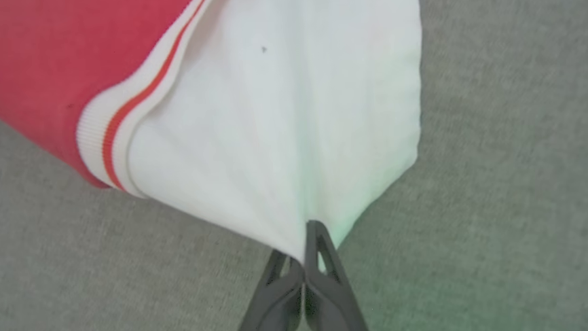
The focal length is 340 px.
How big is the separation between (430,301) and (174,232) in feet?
0.36

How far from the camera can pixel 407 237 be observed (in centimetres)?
13.3

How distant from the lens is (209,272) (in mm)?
141

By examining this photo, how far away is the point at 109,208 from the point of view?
15.3cm

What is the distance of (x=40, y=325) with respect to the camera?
0.15m

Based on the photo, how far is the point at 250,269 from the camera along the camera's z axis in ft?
0.46

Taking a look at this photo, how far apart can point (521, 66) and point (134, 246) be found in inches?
7.24

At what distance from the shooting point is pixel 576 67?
0.14 m

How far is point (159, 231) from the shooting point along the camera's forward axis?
147 millimetres

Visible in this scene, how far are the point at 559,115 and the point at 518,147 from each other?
0.068 ft

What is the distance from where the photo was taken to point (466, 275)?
12.8cm

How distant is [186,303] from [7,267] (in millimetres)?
95

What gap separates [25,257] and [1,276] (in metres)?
0.02

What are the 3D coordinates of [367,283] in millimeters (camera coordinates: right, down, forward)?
(29, 47, 132)

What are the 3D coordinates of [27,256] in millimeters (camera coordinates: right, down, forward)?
(-127, 43, 156)

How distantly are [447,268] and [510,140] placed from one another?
57 mm

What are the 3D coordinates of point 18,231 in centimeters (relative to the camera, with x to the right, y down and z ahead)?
(-13.4, 3.2, 15.9)

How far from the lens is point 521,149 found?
0.433 ft
